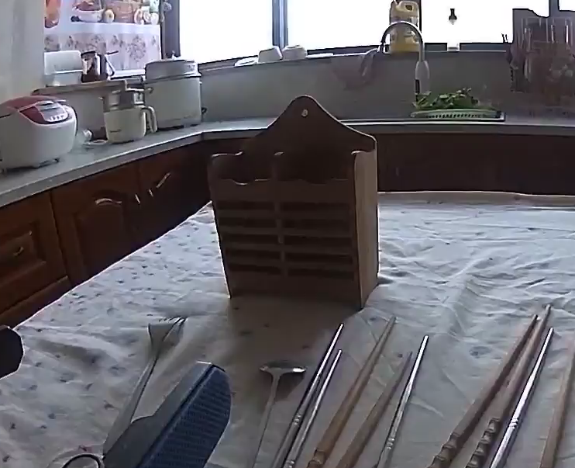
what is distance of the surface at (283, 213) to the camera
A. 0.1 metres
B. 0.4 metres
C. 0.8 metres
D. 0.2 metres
B. 0.4 metres
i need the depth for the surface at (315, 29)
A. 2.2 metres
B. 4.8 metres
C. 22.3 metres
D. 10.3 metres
A. 2.2 metres
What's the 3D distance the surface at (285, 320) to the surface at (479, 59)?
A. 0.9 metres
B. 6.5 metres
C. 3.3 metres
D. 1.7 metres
D. 1.7 metres
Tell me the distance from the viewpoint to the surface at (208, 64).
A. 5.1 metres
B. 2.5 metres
B. 2.5 metres
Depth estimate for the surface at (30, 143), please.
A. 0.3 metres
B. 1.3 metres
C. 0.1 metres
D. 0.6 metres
B. 1.3 metres
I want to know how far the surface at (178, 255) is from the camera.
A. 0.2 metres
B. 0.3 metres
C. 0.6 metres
C. 0.6 metres
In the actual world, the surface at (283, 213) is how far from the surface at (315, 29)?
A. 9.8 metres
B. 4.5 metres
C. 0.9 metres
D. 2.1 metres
D. 2.1 metres
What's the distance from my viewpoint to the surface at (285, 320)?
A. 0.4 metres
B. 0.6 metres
A. 0.4 metres
